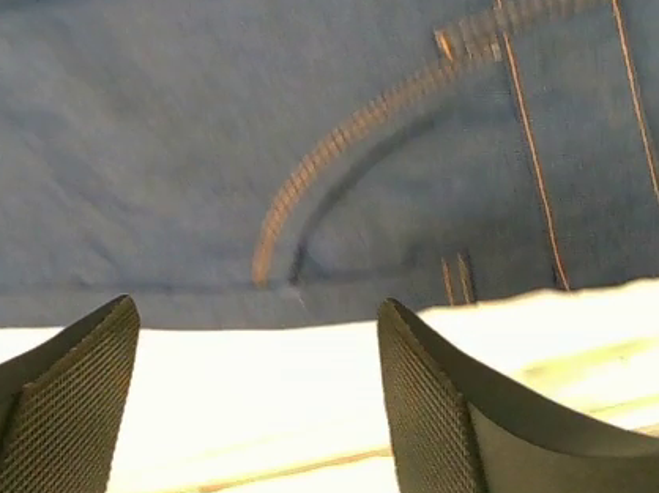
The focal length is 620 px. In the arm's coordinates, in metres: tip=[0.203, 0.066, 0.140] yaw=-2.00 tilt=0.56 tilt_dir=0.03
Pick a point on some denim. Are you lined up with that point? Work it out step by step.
Denim: at (234, 88)
Where the gripper would land: (345, 172)
Gap right in the picture ≈ -0.048 m
Gap up in the picture ≈ 0.033 m
Picture right, in the arm's axes = (cos(yaw), sin(yaw)) = (cos(-2.00), sin(-2.00)) = (-0.416, -0.909)
Picture up, in the arm's axes = (-sin(yaw), cos(yaw)) = (0.909, -0.416)
Move = gap right · picture right + gap up · picture up = -0.048 · (-0.416, -0.909) + 0.033 · (0.909, -0.416) = (0.050, 0.030) m
New position = tip + move = (0.203, 0.066) + (0.050, 0.030) = (0.253, 0.096) m
Distance to move = √(0.050² + 0.030²) = 0.058 m
Lined up (within 0.02 m)? 0.058 ≥ 0.02, so no
